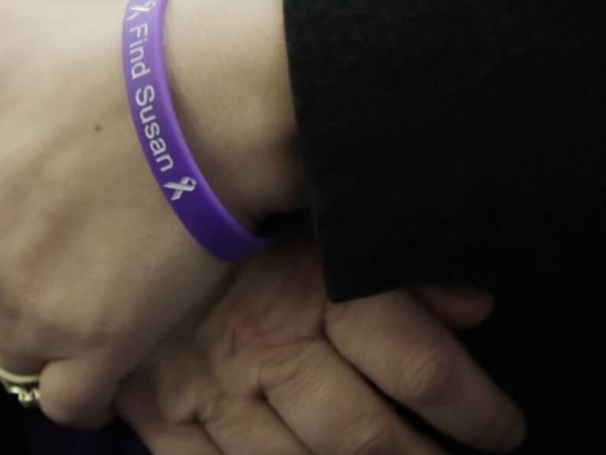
[request] I'd like to know the distance between the purple silicone bracelet @ (167, 129) and the silver ring @ (13, 379).
A: 4.7 centimeters
B: 8.5 centimeters
[reply] B
